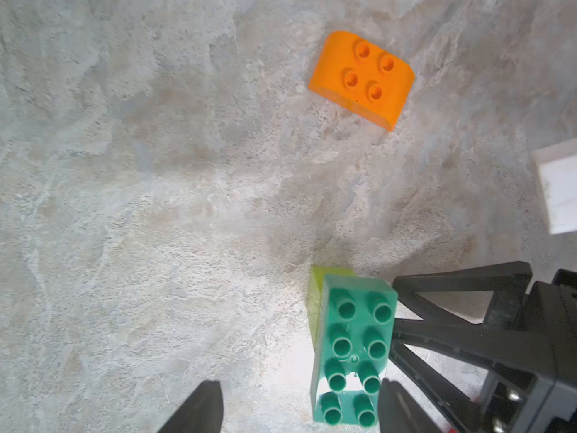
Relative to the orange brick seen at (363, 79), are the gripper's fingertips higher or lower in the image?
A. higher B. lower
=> B
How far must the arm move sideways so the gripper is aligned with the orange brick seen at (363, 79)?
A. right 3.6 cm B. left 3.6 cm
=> A
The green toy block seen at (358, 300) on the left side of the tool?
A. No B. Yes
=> A
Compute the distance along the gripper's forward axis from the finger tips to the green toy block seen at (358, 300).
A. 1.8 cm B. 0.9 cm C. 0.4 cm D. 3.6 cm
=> D
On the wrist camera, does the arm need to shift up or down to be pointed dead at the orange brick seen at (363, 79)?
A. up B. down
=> A
